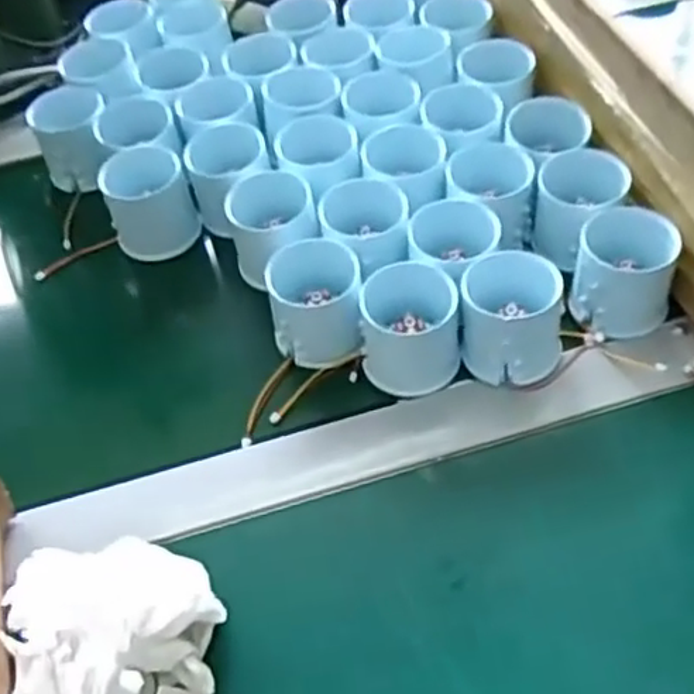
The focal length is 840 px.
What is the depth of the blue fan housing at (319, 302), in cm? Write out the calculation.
Endpoints: (313, 238), (313, 368)
True span ≈ 7.3 cm
Span in pixels = 368 - 238 = 130 px
Distance = focal length × true span / span in pixels = 840 × 7.3 / 130 = 47.2 cm
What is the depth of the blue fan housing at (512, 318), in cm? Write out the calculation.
Endpoints: (511, 250), (512, 386)
True span ≈ 7.2 cm
Span in pixels = √((512 - 511)² + (386 - 250)²) = 136 px
Distance = focal length × true span / span in pixels = 840 × 7.2 / 136 = 44.5 cm
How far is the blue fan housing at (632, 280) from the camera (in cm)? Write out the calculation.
Endpoints: (625, 205), (625, 339)
True span ≈ 7.5 cm
Span in pixels = 339 - 205 = 134 px
Distance = focal length × true span / span in pixels = 840 × 7.5 / 134 = 47.0 cm
